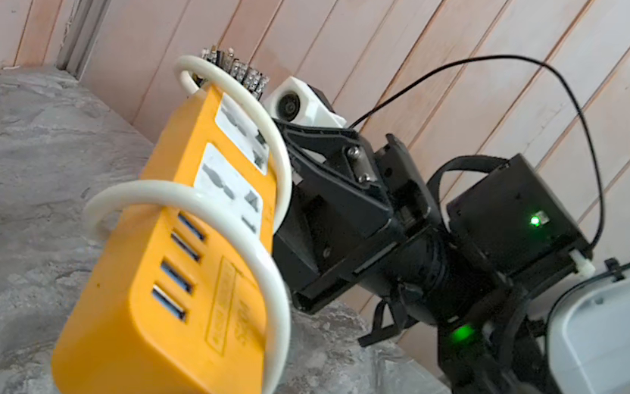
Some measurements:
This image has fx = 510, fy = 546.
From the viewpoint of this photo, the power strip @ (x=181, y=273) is 13.0 cm away.
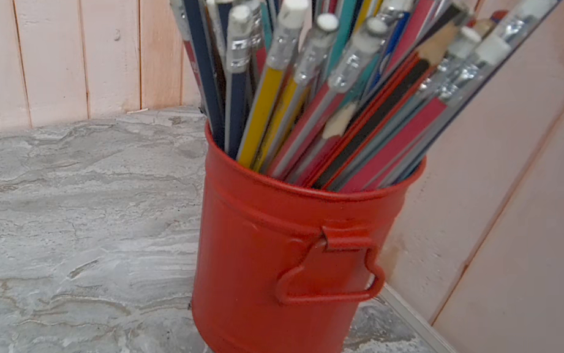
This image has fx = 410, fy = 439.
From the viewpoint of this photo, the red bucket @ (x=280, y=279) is 18.5 cm away.
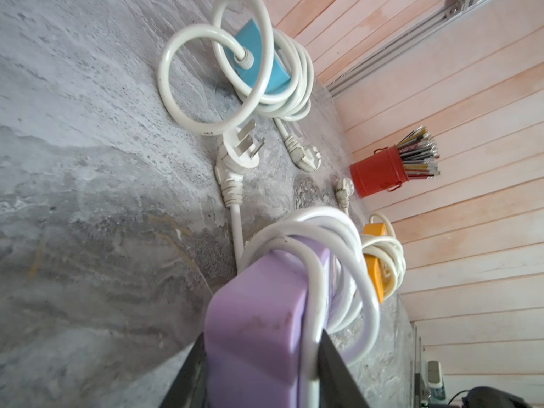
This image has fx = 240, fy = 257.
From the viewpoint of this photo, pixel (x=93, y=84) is 12.3 cm away.
